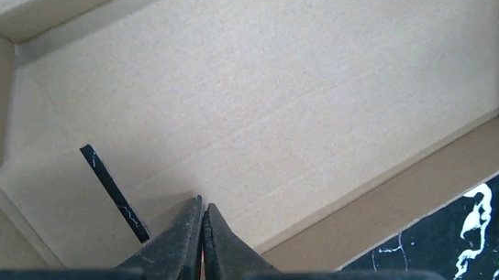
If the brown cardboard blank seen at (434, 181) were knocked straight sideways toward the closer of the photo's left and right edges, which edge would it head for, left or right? right
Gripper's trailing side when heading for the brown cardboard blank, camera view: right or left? left
